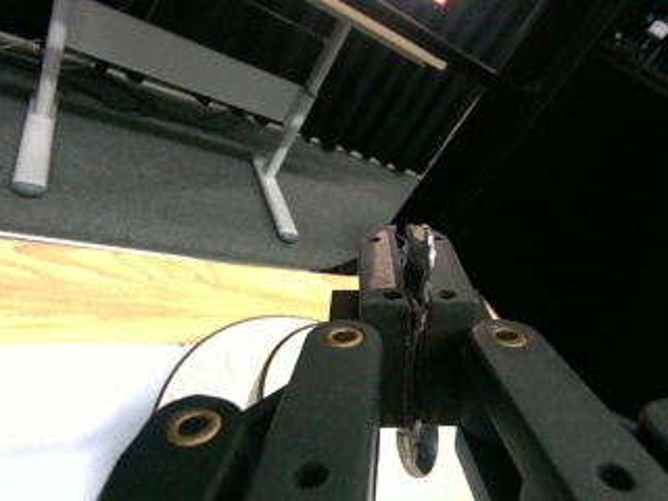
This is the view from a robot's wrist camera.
What is the range offset of the point at [216, 157] behind the saucer at [220, 368]? Answer in m.
Answer: Approximately 1.50 m.
Does the point at [485, 272] appear closer to the camera than the spoon at [416, 274] in this picture?
Answer: no
Please tell me whether the point at [562, 470] or the point at [428, 195] is farther from the camera.
Answer: That would be the point at [428, 195].
What is the depth value of the point at [362, 216]? Answer in m.
Answer: Roughly 1.99 m from the viewpoint.
